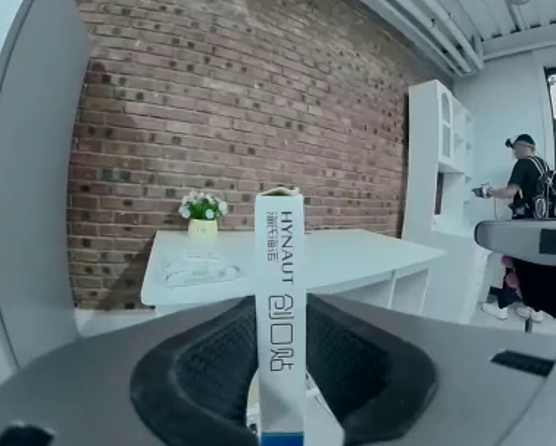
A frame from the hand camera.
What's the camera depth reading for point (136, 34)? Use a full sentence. From the viewpoint of this photo, point (136, 34) is 63.3 centimetres away.
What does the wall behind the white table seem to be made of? It seems to be made of bricks.
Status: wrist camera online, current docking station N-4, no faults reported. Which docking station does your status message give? The status message gives docking station N-4.
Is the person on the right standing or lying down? The person is standing.
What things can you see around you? I can see a narrow white box with printed text, a white table, a pot of flowers, a flat package, a tall white cabinet, a wall and a person in a cap.
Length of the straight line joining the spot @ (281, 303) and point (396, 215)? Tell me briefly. The spot @ (281, 303) and point (396, 215) are 186.1 centimetres apart.
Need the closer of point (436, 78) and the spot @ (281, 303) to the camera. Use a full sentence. Of point (436, 78) and the spot @ (281, 303), the lower depth value goes to the spot @ (281, 303).
